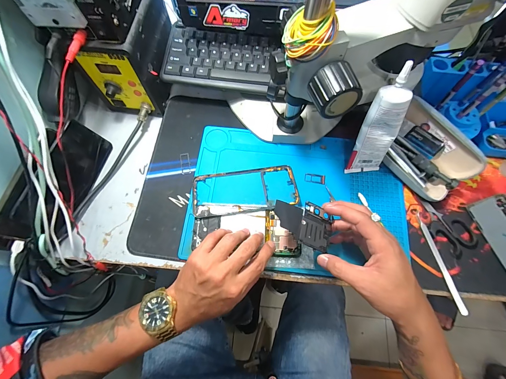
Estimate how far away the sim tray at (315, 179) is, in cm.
39.5
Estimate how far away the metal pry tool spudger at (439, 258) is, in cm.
35.1
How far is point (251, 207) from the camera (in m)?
0.380
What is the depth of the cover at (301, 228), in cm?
31.1
